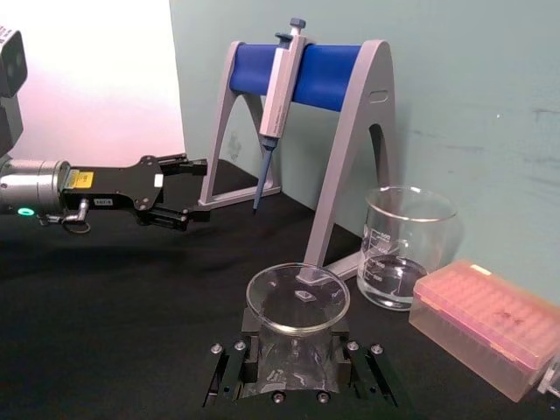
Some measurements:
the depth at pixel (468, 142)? 36.4 cm
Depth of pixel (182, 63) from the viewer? 96.0 cm
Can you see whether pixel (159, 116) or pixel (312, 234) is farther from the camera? pixel (159, 116)
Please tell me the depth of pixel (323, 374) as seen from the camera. 14.2 cm
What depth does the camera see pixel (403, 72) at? 40.8 cm
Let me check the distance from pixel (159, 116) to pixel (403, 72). 80.8 cm
